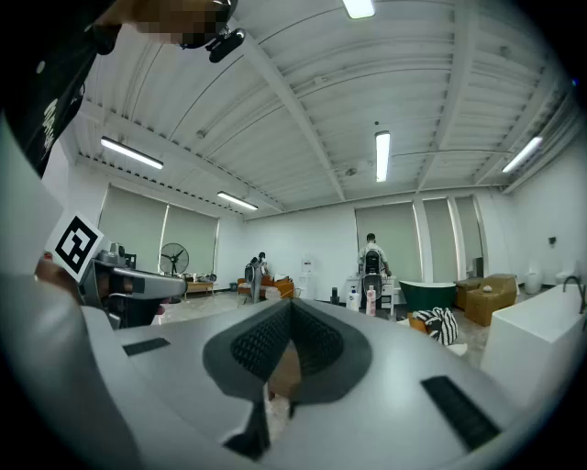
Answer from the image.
**Let me know the depth of point (361, 195). Roughly is fine. Tell me briefly.**
Maybe 3.2 metres.

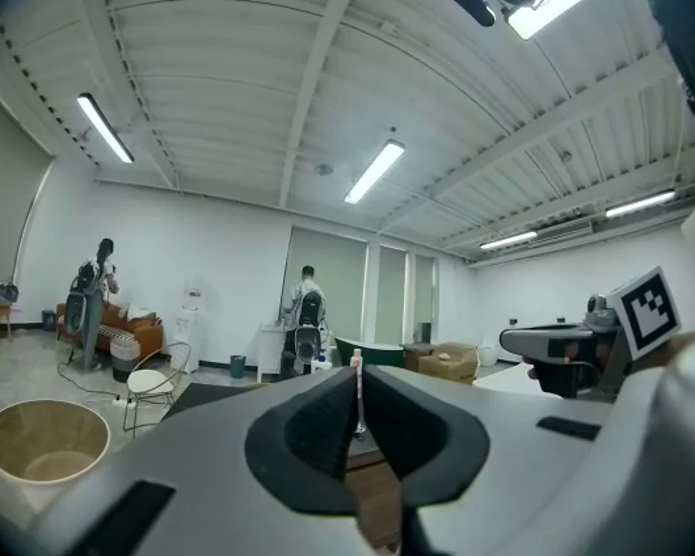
**Let me know the depth of point (523, 164). Roughly is fine. Tell me briefly.**
Maybe 1.6 metres.

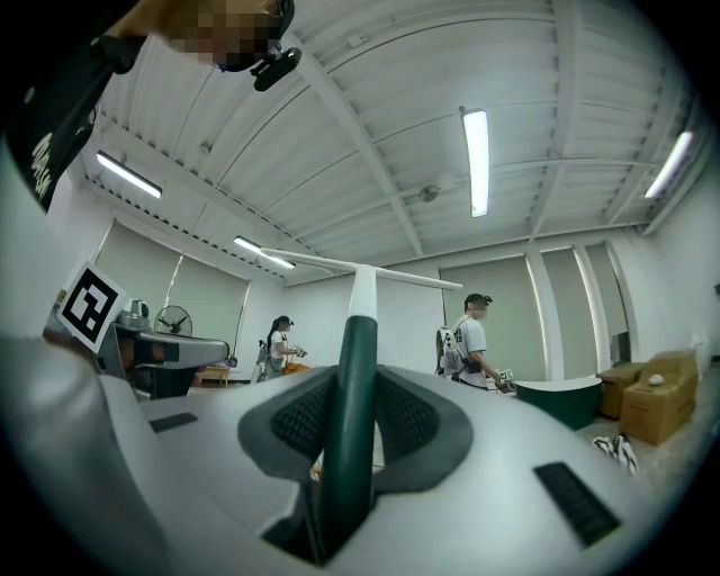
**Let me know the depth of point (311, 288). Roughly is fine. Tell me briefly.**
Maybe 4.1 metres.

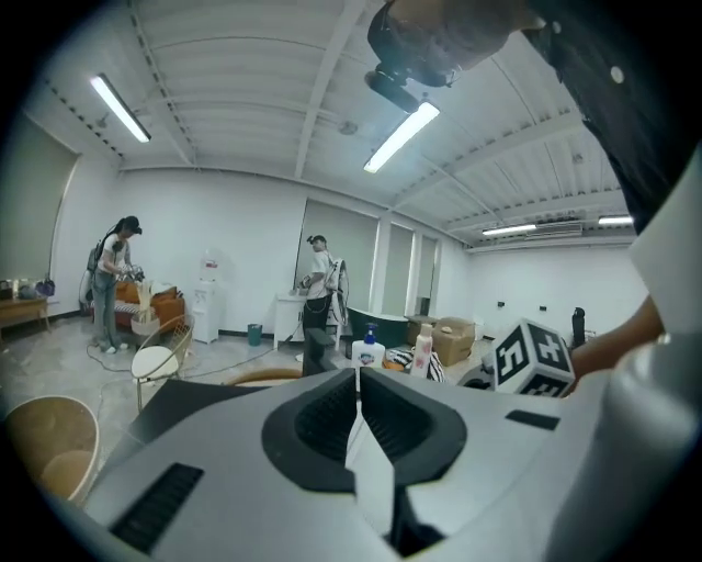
**Let me know the depth of point (377, 306). Roughly is fine. Tell me briefly.**
Maybe 3.3 metres.

